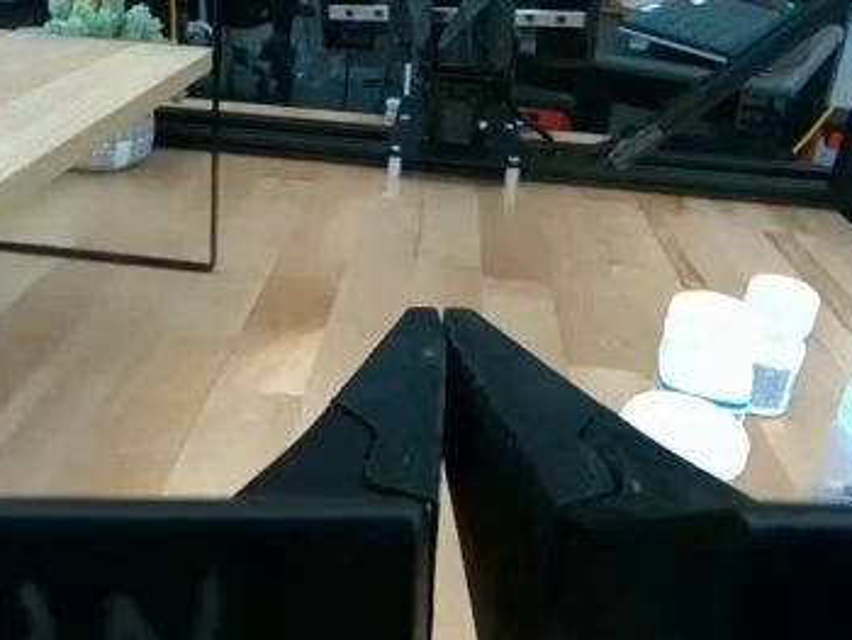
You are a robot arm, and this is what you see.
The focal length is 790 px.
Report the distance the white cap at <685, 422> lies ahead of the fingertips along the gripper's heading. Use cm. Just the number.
16.1
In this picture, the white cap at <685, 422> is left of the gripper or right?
right
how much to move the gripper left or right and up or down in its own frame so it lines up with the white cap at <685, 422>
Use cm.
right 11.1, then down 12.4
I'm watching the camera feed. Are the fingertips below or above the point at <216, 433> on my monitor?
above
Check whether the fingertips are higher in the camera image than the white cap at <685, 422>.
yes
